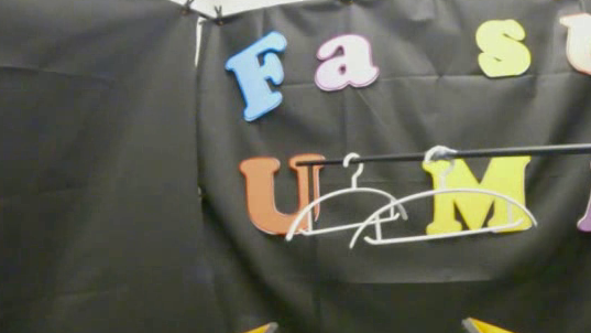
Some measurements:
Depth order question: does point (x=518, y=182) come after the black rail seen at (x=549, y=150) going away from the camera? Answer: yes
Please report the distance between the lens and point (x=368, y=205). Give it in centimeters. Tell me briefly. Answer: Point (x=368, y=205) lies at roughly 103.9 centimeters from the camera.
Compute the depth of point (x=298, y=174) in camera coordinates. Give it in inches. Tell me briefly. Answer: Point (x=298, y=174) is at a depth of 43.6 inches.
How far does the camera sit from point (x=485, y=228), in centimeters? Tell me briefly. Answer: From the lens, point (x=485, y=228) is about 86.8 centimeters away.
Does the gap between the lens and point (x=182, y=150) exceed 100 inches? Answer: no
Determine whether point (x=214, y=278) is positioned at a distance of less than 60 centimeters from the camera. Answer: no
